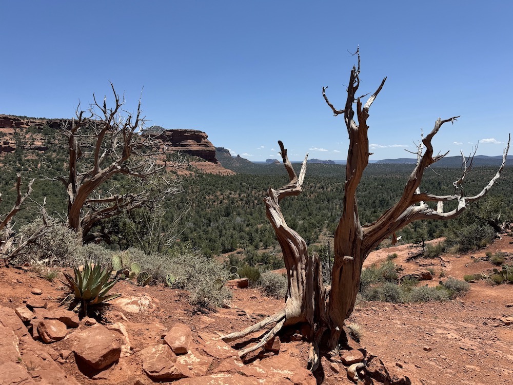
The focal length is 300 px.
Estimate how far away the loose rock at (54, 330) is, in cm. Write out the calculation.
Edges: (37, 331), (67, 331)
Actual size: about 29.5 cm
Apparent size = 67 - 37 = 30 px
Depth = focal length * actual size / apparent size = 300 * 29.5 / 30 = 295.0 cm
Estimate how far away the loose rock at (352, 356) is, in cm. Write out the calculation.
Edges: (340, 358), (364, 355)
Actual size: about 35.8 cm
Apparent size = sqrt((364 - 340)^2 + (358 - 355)^2) = 24 px
Depth = focal length * actual size / apparent size = 300 * 35.8 / 24 = 447.5 cm
